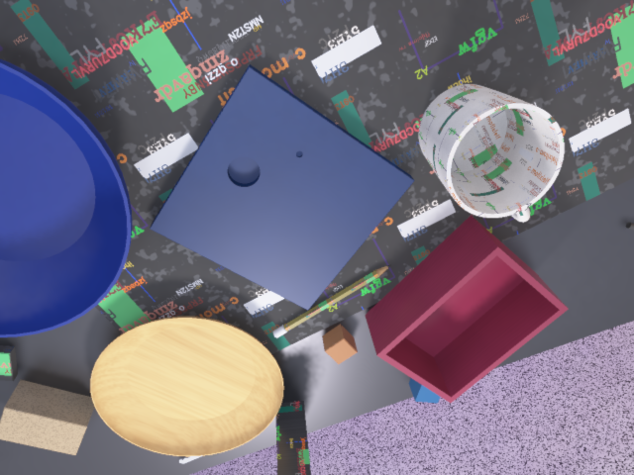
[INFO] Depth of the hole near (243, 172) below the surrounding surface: 0.8 centimetres
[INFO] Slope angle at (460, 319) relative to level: 0 degrees
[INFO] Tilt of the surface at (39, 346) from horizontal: 0 degrees
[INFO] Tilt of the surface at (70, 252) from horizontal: 36 degrees
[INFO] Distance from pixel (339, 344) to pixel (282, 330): 6.0 centimetres
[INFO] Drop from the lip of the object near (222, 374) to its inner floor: 2.4 centimetres
